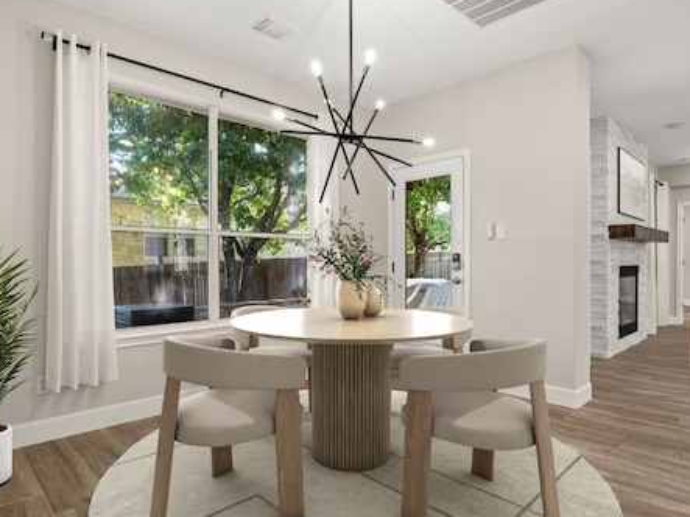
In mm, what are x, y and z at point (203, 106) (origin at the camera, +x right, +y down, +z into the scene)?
(-1138, -1213, 3528)

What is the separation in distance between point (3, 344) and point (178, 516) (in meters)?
1.20

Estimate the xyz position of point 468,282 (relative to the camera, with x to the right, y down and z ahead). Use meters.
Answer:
(1.10, 0.22, 3.99)

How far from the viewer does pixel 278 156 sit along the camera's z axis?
4.19 meters

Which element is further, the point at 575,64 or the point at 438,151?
the point at 438,151

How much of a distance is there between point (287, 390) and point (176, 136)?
2536 millimetres

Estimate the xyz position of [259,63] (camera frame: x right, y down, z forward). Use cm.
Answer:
(-72, -162, 368)

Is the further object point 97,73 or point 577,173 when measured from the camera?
point 577,173

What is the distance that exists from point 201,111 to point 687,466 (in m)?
3.94

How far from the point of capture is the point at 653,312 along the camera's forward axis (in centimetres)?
690

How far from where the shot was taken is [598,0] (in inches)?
110

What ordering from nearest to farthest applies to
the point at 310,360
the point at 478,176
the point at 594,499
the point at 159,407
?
1. the point at 594,499
2. the point at 310,360
3. the point at 159,407
4. the point at 478,176

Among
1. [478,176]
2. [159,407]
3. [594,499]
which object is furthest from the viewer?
[478,176]

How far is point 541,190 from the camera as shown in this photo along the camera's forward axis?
3546mm

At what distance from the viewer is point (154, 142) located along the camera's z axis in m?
3.34

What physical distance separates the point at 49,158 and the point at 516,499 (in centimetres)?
318

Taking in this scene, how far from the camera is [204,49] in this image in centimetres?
342

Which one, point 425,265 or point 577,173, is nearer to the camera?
point 577,173

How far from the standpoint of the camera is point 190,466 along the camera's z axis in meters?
2.28

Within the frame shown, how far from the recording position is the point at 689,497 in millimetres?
2046

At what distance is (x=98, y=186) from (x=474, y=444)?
263cm

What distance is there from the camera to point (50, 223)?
263 centimetres

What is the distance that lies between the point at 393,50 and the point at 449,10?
65 cm
